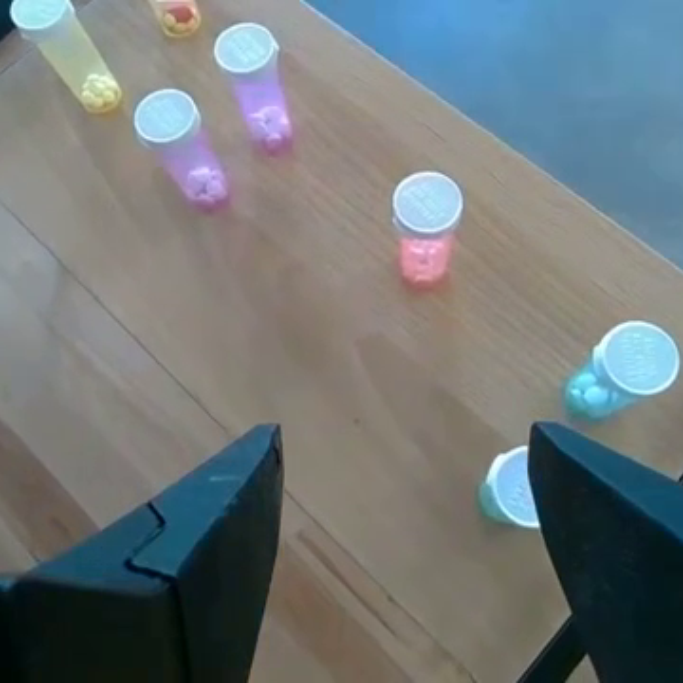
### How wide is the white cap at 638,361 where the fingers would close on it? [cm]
~2.7 cm.

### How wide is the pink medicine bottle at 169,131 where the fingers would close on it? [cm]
~2.2 cm.

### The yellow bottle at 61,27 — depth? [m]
~0.276 m.

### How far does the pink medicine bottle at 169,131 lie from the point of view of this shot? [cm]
~25.1 cm.

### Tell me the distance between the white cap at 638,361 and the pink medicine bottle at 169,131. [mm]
~201 mm.

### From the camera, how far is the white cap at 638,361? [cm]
~21.0 cm.

